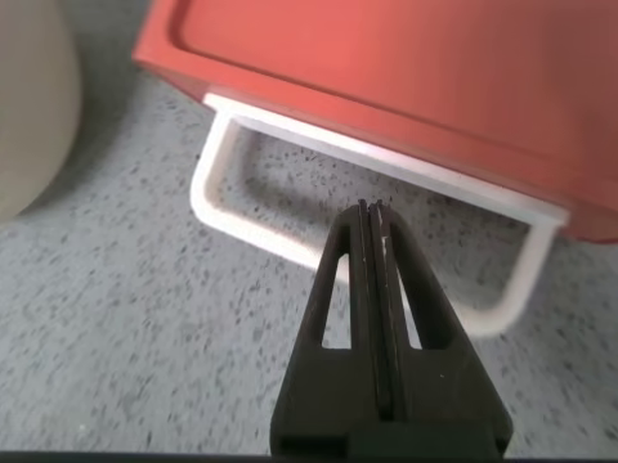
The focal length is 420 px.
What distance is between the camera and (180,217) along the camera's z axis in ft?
0.807

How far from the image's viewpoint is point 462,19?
13.2 centimetres

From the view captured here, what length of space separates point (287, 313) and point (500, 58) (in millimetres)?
153

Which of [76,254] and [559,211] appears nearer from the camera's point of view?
[559,211]

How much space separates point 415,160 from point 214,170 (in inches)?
3.69

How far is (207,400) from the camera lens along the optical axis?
0.232 meters

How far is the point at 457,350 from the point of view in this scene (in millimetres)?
81

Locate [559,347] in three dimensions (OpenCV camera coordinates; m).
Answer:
(0.113, 0.053, 0.181)

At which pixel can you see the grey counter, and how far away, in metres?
(106, 347), 0.255 metres

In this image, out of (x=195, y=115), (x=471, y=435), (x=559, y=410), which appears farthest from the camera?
(x=195, y=115)

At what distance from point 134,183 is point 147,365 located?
108 mm

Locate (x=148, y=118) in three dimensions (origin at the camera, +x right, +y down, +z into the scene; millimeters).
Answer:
(-96, -68, 258)

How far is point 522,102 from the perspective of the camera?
12.4cm

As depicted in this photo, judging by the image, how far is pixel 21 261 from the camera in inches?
11.01

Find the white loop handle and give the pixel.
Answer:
(263, 221)

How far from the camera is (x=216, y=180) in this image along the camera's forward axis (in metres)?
0.198

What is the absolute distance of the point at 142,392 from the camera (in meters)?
0.245

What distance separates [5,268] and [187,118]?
0.522 ft

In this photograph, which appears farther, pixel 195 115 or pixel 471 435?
pixel 195 115
